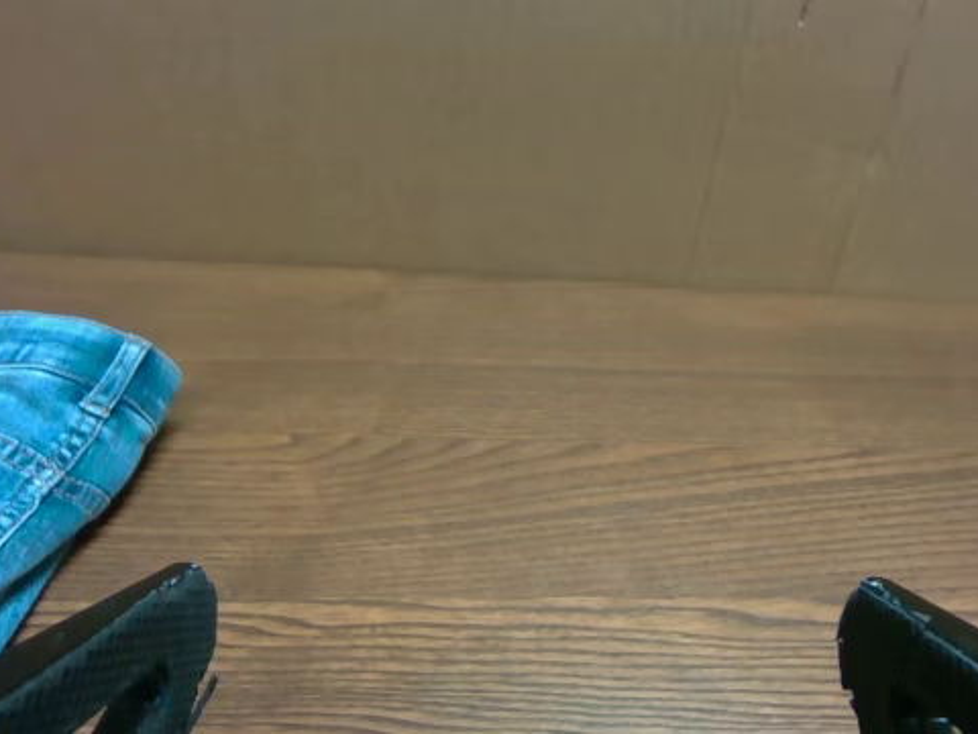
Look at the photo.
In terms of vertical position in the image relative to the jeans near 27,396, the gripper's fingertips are further down.
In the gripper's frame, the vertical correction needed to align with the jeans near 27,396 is 7.5 centimeters down.
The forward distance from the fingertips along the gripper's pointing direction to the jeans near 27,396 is 19.9 centimeters.
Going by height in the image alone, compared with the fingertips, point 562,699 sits lower.
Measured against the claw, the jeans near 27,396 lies left.
